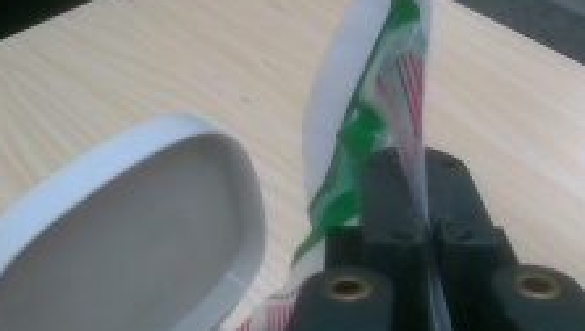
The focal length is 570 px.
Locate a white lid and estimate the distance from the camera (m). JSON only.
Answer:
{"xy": [119, 261], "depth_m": 0.146}

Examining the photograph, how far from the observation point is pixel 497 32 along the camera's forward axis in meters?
0.44

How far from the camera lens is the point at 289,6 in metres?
0.48

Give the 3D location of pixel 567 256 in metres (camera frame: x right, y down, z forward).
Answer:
(0.154, 0.051, 0.305)

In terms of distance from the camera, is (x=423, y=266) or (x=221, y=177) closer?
(x=423, y=266)

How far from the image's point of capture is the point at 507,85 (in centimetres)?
39.9

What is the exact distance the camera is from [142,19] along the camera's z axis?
473 mm

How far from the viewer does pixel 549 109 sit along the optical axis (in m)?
0.38

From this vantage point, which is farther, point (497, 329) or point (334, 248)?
point (334, 248)

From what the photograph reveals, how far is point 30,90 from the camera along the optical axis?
0.42 m

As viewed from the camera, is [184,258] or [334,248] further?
[184,258]

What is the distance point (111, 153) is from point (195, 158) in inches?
0.92

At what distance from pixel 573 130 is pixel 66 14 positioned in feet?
1.32

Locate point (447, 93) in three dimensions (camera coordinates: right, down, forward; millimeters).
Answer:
(111, -52, 397)

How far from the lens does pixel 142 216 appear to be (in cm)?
14.4

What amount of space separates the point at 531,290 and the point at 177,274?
0.387 feet

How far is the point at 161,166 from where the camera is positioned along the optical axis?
139mm

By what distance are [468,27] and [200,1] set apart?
22.3cm
